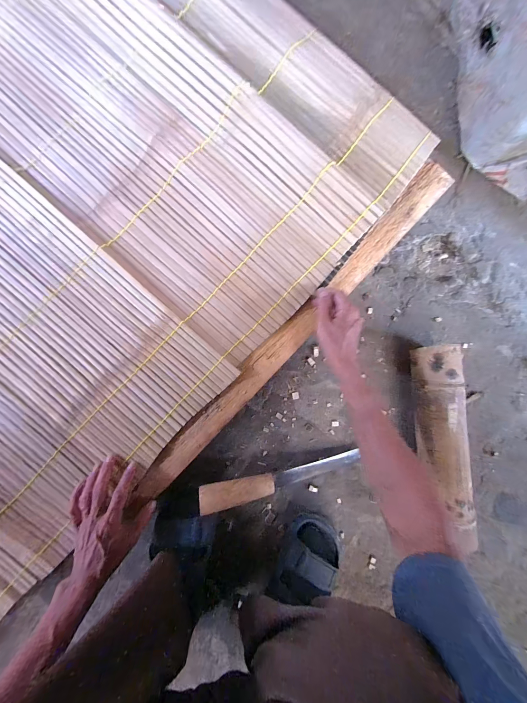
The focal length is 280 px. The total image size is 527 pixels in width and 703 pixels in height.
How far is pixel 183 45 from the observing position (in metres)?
0.44

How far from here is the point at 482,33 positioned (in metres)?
0.42

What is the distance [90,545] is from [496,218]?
0.91m

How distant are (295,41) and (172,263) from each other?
43.6 cm

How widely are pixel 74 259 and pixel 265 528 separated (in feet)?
1.92

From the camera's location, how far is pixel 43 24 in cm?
44.9

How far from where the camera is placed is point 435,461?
0.46 m

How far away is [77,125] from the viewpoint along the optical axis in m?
0.47

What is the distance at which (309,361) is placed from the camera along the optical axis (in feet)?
1.73

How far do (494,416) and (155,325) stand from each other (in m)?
0.66

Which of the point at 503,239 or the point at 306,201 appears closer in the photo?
the point at 306,201

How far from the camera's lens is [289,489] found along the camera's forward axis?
51.7 centimetres

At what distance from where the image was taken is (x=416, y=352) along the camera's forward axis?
0.49 m

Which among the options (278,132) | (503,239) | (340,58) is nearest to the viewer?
(278,132)

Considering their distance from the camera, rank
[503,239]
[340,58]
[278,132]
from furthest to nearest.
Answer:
[503,239] → [340,58] → [278,132]

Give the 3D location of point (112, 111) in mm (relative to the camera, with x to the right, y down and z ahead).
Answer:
(-250, -397, 457)

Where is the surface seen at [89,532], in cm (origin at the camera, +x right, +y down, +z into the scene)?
(-25.7, 26.6, 40.5)

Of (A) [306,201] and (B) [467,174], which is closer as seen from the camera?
(A) [306,201]

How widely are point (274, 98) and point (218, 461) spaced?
64.3 centimetres

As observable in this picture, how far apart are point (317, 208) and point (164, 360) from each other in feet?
1.20

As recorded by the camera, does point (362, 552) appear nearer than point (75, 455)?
No

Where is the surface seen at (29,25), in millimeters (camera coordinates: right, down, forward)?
(-382, -531, 449)

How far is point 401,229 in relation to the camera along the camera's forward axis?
49.4 cm
